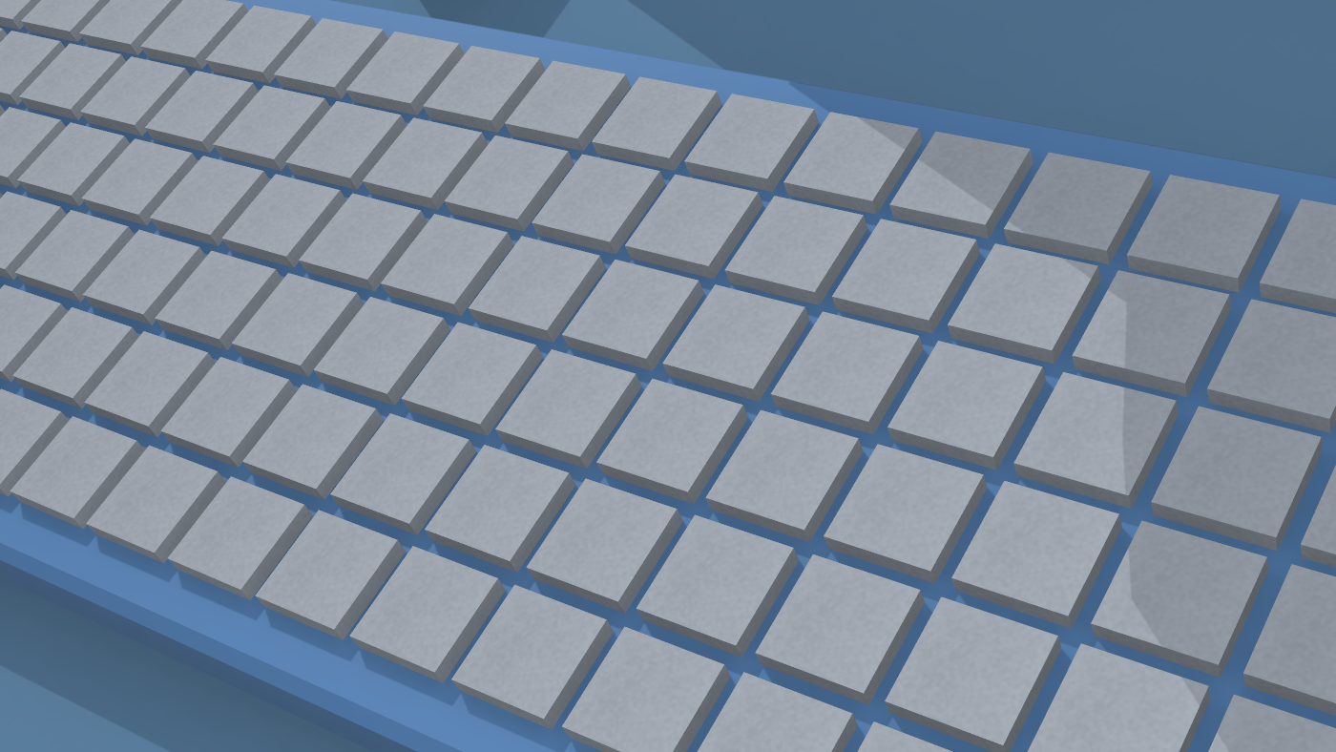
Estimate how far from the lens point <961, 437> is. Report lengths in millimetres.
251 millimeters

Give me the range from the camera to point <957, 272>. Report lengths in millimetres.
270 millimeters

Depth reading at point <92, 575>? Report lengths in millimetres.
288 millimeters

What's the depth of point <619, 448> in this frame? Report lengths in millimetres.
268 millimeters

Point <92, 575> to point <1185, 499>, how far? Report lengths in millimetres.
164 millimeters

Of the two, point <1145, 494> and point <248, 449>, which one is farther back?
Point <248, 449>

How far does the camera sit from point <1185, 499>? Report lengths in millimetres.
234 millimeters

